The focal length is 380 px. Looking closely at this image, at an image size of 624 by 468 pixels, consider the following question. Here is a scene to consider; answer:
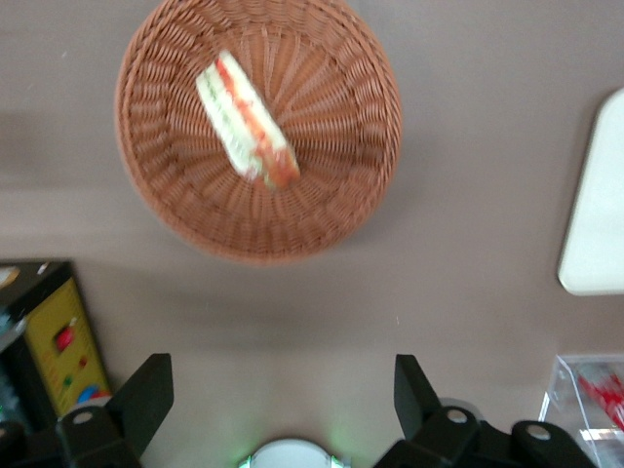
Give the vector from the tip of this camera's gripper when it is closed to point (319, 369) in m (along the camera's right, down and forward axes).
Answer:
(0.019, 0.147, 0.417)

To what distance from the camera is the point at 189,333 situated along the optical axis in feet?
1.815

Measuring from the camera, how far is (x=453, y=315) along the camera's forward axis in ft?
1.783

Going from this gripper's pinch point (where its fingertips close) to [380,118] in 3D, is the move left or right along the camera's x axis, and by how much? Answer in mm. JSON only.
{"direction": "right", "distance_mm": 81}

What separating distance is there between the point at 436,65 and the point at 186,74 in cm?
27.2

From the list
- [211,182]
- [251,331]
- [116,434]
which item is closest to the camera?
[116,434]

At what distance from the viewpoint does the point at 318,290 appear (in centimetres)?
52.6

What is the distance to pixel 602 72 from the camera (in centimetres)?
41.8

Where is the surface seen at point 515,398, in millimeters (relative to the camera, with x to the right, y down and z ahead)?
(324, 257, 607)

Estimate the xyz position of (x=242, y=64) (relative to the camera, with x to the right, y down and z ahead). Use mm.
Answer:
(-78, -187, 404)

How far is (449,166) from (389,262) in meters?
0.145

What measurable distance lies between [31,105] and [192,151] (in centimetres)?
18.8

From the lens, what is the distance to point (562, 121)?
0.438 meters

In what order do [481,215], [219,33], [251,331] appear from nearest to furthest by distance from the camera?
[219,33] < [481,215] < [251,331]

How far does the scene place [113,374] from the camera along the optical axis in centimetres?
58.2

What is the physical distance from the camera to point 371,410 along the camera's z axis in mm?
615

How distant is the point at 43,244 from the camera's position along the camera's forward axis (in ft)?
1.623

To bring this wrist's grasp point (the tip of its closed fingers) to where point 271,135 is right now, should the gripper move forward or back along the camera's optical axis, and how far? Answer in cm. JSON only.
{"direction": "forward", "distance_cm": 16.6}

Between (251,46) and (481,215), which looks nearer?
(251,46)

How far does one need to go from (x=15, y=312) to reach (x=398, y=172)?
0.458 m

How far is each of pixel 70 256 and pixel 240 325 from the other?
0.803 feet

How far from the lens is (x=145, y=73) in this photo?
1.236 ft

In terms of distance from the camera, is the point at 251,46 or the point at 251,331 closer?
the point at 251,46

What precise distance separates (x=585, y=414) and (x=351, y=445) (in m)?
0.373

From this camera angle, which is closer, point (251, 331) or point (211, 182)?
point (211, 182)

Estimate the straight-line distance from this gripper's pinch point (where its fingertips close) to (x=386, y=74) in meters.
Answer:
0.307

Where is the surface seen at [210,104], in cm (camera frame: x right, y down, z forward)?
(-10.2, -13.1, 36.7)
